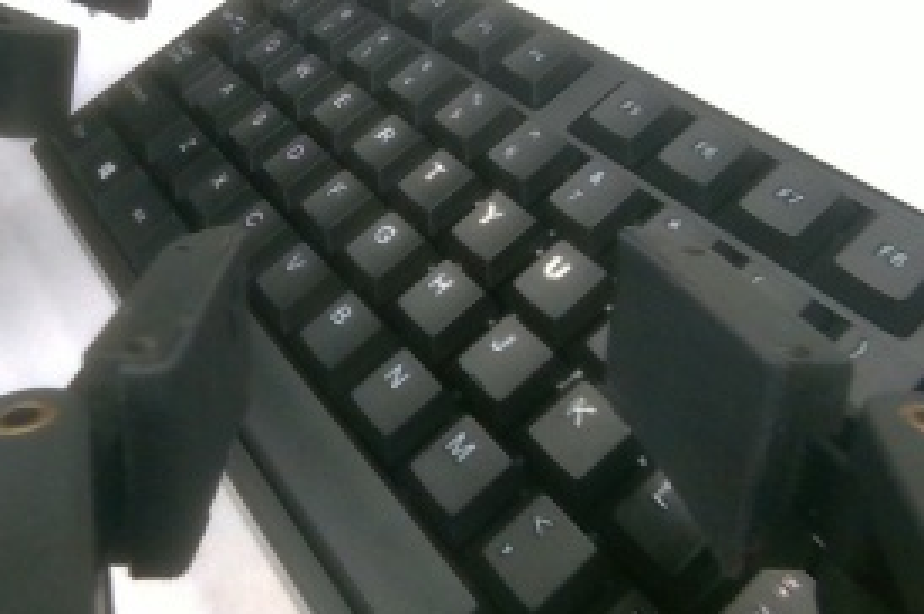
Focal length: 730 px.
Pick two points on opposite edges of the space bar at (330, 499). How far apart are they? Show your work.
True span: about 1.6 cm
Edges: (299, 524), (369, 470)
Span in the image = sqrt((369 - 299)^2 + (524 - 470)^2) = 88 px
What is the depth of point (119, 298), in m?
0.20
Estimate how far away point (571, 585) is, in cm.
11.3
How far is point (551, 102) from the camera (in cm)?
17.3
